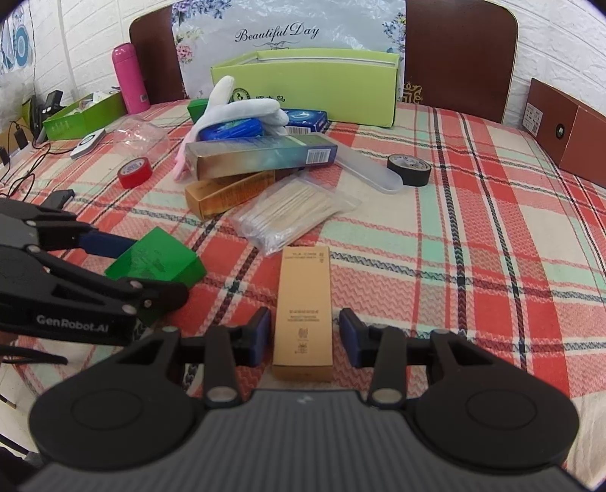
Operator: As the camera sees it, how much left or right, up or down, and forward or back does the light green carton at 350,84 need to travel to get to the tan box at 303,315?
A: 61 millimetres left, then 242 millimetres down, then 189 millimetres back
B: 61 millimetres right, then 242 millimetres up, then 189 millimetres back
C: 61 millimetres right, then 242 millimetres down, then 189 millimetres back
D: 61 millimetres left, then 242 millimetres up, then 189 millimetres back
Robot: A
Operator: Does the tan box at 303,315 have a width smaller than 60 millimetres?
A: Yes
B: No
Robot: A
